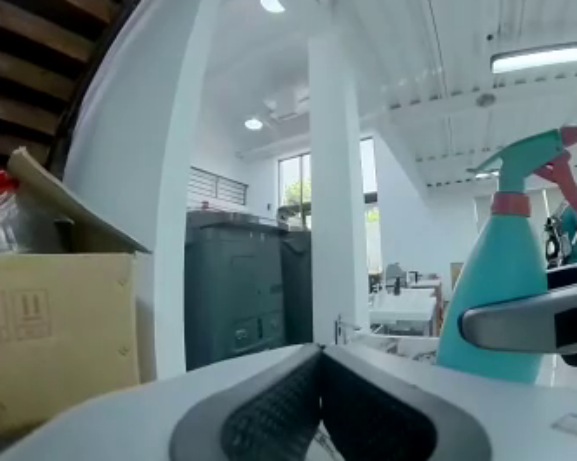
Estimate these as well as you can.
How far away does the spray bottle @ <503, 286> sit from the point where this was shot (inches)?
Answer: 5.5 in
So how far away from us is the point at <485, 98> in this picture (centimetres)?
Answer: 187.3 cm
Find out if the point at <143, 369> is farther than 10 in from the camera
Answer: Yes
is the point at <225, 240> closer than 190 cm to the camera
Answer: Yes
